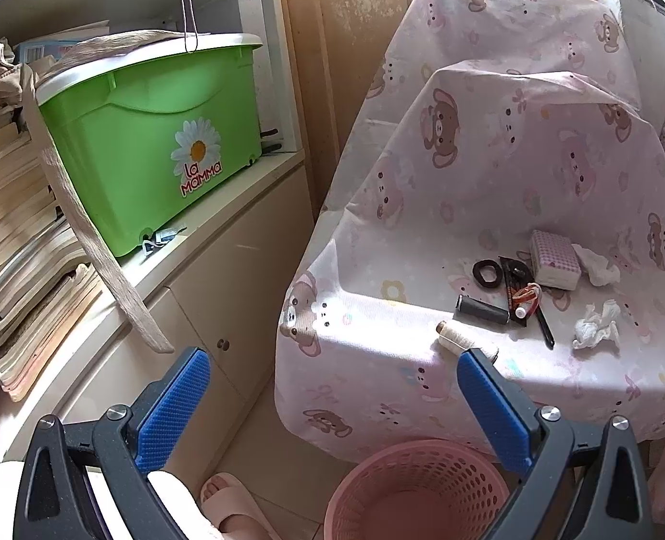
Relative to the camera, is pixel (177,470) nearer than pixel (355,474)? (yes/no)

no

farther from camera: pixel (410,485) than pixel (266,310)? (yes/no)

no

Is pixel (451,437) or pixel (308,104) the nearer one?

pixel (451,437)

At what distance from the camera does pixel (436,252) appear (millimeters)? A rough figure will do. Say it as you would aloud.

three hundred twenty millimetres

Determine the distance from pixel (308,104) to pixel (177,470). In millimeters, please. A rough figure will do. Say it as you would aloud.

nine hundred millimetres

